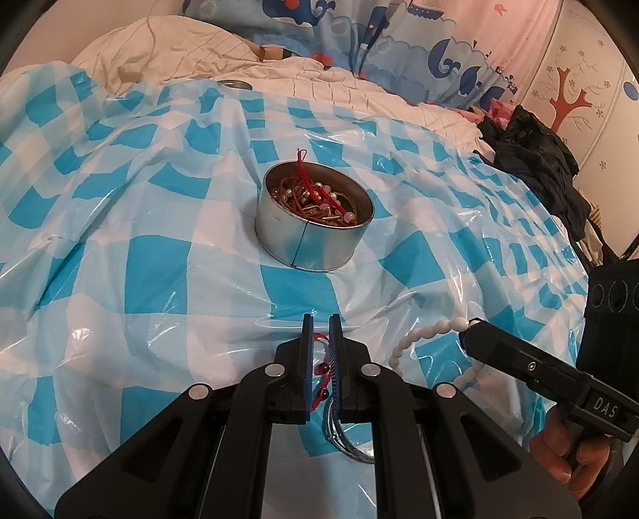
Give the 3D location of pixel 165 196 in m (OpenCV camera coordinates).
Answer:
(-0.123, -0.052, 0.168)

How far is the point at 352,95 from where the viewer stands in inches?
23.30

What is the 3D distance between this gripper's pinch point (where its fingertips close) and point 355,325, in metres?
0.05

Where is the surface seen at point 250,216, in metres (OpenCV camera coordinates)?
(-0.061, -0.040, 0.218)

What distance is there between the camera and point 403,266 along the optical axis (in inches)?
8.10

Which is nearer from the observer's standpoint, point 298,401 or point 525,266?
point 298,401

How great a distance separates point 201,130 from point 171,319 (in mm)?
247

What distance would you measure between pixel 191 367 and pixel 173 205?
0.12m

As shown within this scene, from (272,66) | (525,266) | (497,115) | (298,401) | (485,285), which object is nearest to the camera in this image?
(298,401)

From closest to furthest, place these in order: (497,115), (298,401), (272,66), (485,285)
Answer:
(298,401) < (485,285) < (272,66) < (497,115)

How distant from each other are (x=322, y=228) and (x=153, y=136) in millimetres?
243

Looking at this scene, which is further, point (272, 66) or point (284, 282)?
point (272, 66)

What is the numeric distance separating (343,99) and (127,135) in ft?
1.86

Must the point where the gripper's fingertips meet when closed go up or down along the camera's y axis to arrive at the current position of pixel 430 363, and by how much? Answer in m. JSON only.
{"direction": "down", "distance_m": 0.049}

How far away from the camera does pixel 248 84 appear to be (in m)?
0.49

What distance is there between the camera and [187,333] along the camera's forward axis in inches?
5.35

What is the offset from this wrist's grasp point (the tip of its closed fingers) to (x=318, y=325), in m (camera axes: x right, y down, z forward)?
(0.001, 0.010, 0.034)

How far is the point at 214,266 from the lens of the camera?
0.503 ft

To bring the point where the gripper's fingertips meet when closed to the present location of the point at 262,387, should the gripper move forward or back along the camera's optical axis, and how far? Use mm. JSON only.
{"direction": "back", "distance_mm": 62}

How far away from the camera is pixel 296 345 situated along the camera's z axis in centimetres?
9.5

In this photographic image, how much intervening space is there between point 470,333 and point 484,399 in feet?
0.39

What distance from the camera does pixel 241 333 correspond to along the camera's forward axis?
145 millimetres

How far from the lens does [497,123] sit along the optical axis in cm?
85.1

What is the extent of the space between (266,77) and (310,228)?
65.4 cm

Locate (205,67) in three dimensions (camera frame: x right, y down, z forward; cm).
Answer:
(-32.6, -56.3, 49.7)

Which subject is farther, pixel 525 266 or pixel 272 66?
pixel 272 66

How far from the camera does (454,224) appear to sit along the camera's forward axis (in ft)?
0.87
